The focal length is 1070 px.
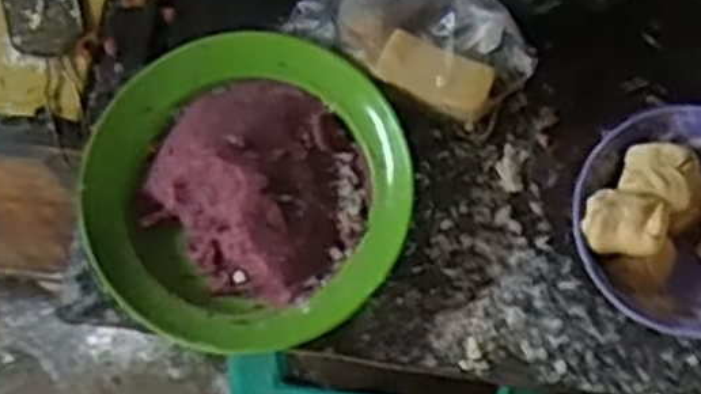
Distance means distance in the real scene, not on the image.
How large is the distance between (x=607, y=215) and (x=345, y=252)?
166 mm

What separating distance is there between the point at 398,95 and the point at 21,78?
280 mm

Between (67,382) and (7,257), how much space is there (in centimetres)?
26.4

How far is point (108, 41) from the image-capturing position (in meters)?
0.774

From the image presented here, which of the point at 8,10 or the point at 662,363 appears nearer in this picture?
the point at 662,363

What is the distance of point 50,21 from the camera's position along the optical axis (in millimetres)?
787

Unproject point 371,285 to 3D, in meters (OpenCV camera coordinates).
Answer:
(0.013, 0.056, 0.667)

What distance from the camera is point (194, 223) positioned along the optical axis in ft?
2.300

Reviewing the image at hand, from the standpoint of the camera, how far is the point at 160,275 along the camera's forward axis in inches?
27.49

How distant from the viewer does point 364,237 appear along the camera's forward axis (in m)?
0.681

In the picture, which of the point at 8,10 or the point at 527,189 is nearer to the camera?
the point at 527,189

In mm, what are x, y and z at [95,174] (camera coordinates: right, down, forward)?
(-168, -15, 700)

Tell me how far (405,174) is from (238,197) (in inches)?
4.25

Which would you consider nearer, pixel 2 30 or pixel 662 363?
pixel 662 363

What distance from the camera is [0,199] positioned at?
3.325 feet

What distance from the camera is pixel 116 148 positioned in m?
0.709

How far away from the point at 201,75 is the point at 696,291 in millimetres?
358

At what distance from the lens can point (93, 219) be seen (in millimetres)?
690

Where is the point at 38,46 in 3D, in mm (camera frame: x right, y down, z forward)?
(-228, -110, 779)

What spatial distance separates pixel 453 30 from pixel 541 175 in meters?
0.114

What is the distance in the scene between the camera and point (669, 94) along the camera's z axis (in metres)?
0.735
